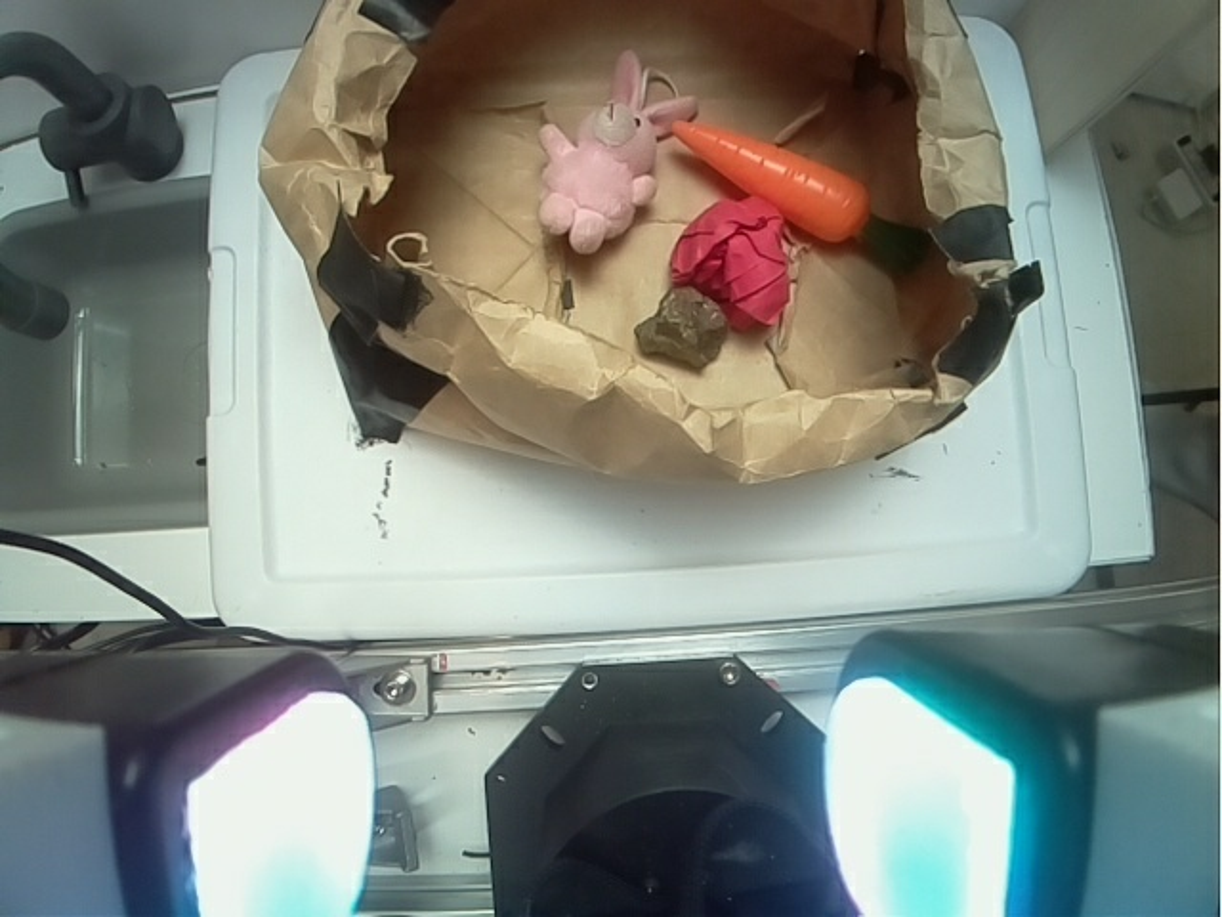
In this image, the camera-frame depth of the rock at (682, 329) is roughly 27.8 centimeters.
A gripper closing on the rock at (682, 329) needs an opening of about 3.4 centimeters.
